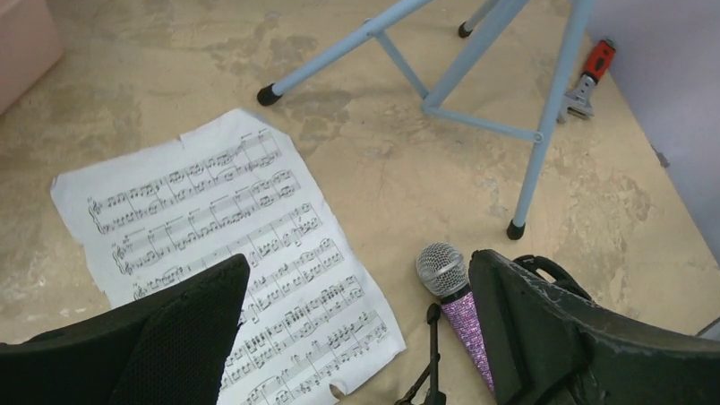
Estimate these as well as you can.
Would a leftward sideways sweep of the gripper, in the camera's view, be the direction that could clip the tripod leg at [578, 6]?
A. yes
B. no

B

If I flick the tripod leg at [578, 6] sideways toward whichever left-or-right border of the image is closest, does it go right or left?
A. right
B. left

A

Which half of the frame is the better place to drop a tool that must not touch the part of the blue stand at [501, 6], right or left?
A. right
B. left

B

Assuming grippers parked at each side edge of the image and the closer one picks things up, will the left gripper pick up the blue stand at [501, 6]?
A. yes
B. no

B

